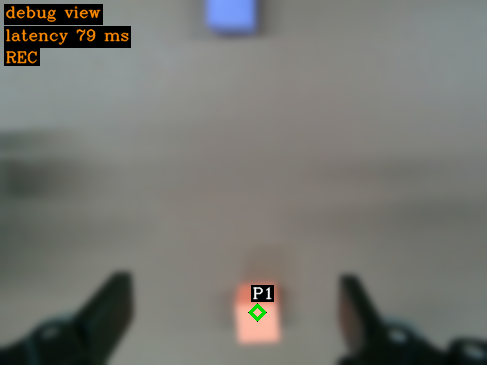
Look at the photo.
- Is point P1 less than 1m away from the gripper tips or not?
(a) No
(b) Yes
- (b)
